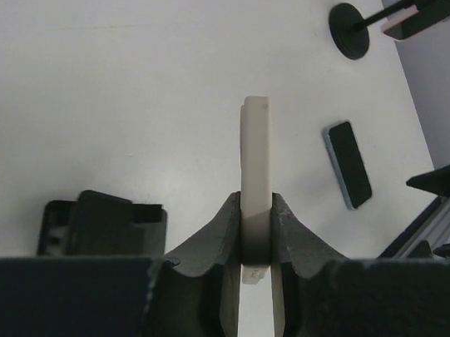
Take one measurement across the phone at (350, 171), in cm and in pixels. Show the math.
True span ≈ 14.3 cm
Edge pixels: (335, 125), (361, 204)
Apparent span = √((361 − 335)² + (204 − 125)²) = 83 px
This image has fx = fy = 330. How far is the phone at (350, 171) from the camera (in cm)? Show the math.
Depth = focal length × true span / apparent span = 330 × 14.3 / 83 = 56.9 cm
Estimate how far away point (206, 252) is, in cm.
8.2
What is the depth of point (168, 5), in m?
0.399
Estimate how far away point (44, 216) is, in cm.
28.1
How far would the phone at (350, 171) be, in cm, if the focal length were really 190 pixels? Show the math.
Depth = focal length × true span / apparent span = 190 × 14.3 / 83 = 32.7 cm
